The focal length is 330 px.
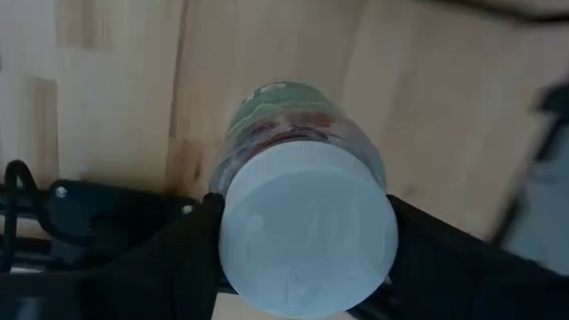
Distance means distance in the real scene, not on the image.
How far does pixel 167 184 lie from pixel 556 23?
0.37 meters

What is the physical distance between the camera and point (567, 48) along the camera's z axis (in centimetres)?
29.0

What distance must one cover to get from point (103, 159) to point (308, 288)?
26.0 centimetres

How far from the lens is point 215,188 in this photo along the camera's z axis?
0.12m

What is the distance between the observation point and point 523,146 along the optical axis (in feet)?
1.05

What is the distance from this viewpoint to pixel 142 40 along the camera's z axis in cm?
25.6

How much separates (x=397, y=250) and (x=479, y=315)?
0.095 feet

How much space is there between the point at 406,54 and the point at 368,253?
0.23 meters

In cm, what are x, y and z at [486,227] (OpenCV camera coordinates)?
(21.5, 7.2, 35.1)

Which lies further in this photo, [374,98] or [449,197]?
[449,197]

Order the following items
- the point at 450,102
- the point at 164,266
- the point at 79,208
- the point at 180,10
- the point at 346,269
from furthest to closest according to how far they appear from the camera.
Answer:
the point at 450,102
the point at 79,208
the point at 180,10
the point at 346,269
the point at 164,266

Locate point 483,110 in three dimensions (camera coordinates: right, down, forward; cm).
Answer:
(18.4, -4.6, 30.3)

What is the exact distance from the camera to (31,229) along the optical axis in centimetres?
29.8

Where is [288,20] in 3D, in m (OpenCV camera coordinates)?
(0.003, -0.112, 0.261)

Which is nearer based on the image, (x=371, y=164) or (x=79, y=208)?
(x=371, y=164)

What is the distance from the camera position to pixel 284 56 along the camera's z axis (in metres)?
0.27

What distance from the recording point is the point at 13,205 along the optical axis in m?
0.26

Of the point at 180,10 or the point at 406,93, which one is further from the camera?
the point at 406,93

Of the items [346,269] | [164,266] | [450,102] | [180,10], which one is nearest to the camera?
[164,266]

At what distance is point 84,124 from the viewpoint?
274 mm

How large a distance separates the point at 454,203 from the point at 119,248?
316 millimetres

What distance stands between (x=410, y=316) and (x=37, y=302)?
0.08 metres

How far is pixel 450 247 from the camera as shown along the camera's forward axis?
0.233 feet
